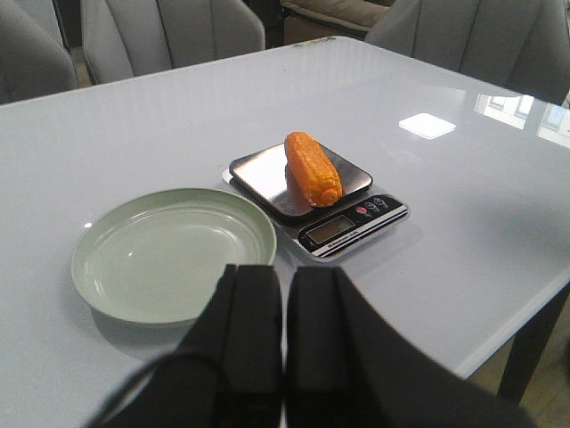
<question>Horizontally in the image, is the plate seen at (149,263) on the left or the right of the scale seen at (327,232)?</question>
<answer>left</answer>
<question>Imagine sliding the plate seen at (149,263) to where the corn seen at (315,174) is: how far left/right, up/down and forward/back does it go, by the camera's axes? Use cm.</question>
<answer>16.9 cm right, 9.1 cm up and 1.7 cm forward</answer>
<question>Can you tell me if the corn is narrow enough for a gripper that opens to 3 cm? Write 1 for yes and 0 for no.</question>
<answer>0</answer>
